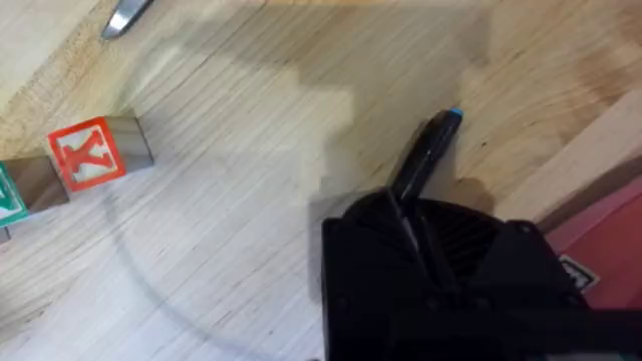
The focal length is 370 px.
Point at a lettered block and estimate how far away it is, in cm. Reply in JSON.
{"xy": [98, 146], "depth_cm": 17.1}
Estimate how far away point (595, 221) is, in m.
0.192
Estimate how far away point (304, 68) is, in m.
0.197
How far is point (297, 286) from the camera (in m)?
0.214
